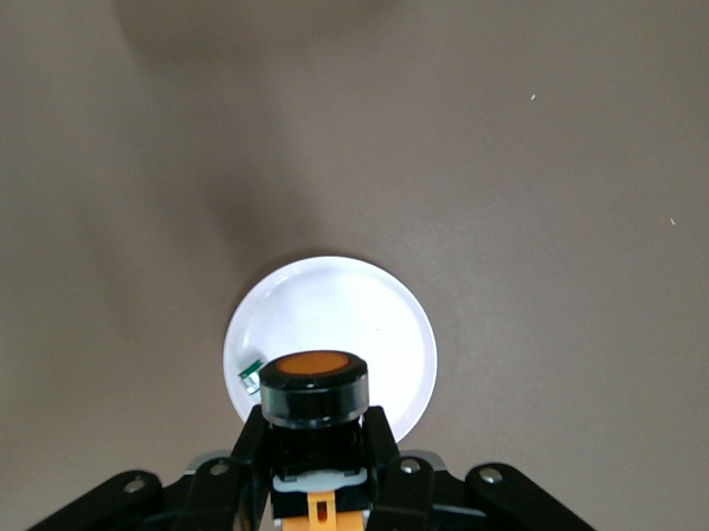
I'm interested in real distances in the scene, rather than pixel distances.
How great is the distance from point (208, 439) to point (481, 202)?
1.067 feet

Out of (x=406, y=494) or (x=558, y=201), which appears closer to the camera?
(x=406, y=494)

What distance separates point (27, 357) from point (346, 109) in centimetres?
36.4

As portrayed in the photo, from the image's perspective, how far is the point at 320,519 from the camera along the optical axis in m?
0.14

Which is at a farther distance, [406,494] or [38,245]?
[38,245]

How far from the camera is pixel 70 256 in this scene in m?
0.40

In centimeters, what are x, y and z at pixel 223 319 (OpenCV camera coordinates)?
(-11.7, 4.9, 40.8)

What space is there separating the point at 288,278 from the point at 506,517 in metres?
0.32

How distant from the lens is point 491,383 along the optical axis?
16.35 inches

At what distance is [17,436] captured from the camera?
0.41 metres

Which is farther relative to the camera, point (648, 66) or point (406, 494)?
point (648, 66)

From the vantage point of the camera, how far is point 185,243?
0.40 metres

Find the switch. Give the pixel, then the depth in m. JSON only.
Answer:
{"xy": [314, 388], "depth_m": 0.132}

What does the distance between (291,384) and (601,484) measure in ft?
1.36

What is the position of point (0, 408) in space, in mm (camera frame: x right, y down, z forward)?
(-324, 131, 413)

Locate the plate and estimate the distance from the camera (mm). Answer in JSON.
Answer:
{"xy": [376, 319], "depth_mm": 407}

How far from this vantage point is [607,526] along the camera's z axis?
1.394ft

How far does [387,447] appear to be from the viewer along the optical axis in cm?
12.9

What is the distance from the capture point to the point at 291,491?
5.21 inches
